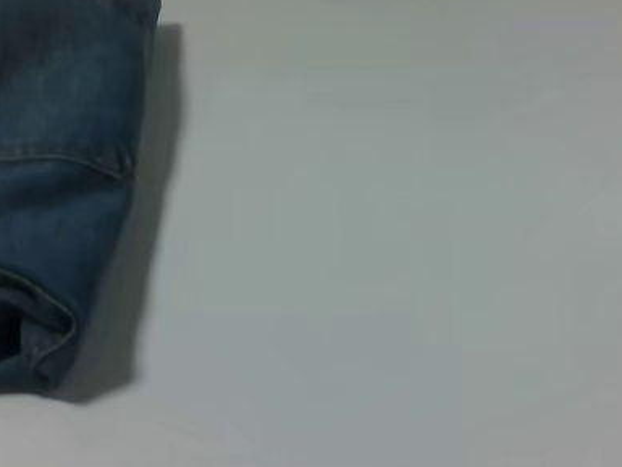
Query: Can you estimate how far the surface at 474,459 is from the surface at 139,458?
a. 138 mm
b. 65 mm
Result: a.
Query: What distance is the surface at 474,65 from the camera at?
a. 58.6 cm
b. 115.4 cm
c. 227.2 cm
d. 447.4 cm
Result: a.
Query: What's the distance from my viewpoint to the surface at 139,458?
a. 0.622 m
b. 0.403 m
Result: b.
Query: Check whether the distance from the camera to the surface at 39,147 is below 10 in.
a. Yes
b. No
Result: b.
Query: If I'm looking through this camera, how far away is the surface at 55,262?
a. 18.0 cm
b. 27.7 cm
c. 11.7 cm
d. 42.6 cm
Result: d.
